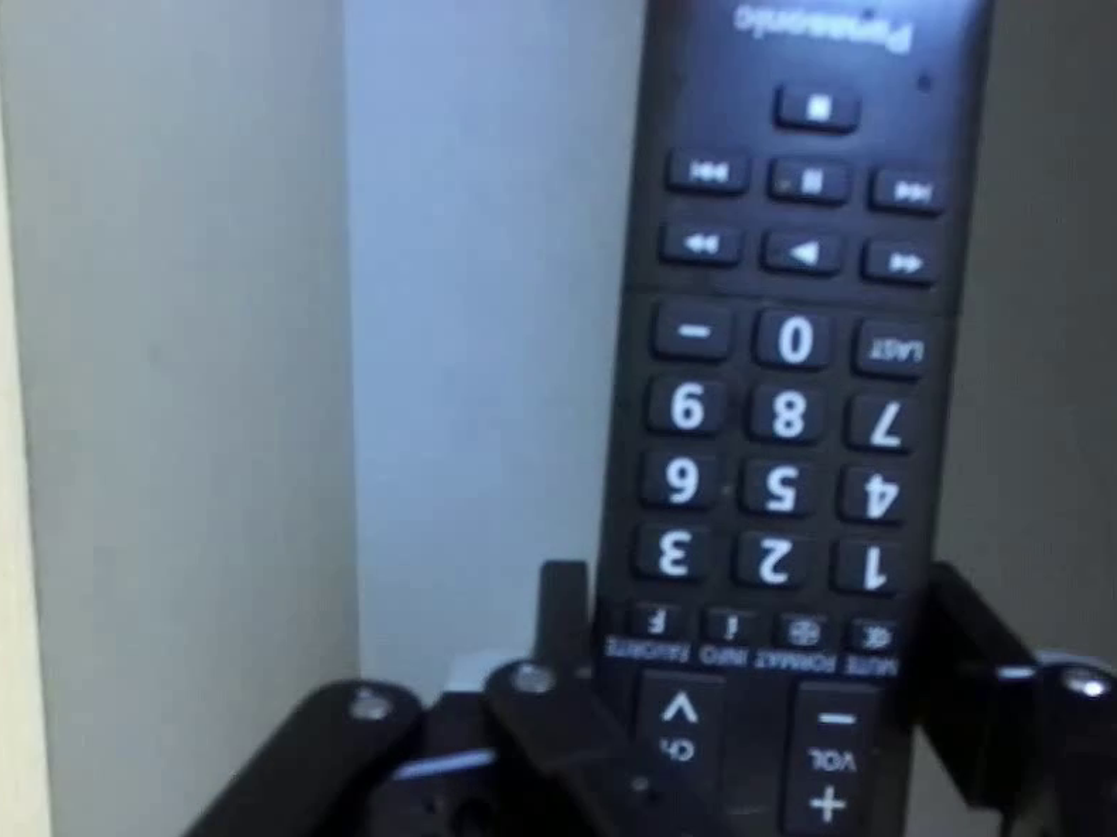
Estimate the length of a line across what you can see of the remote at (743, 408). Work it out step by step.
Real span ≈ 4.9 cm
Endpoints: (614, 395), (943, 429)
Span in pixels = √((943 − 614)² + (429 − 395)²) = 331 px
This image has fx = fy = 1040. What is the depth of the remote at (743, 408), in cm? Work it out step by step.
Distance from the camera = focal length × real span ÷ span in pixels = 1040 × 4.9 ÷ 331 = 15.4 cm
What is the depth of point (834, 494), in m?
0.153
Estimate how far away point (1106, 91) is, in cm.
30.5
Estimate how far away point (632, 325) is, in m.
0.154
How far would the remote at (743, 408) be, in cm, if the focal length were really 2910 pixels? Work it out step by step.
Distance from the camera = focal length × real span ÷ span in pixels = 2910 × 4.9 ÷ 331 = 43.1 cm
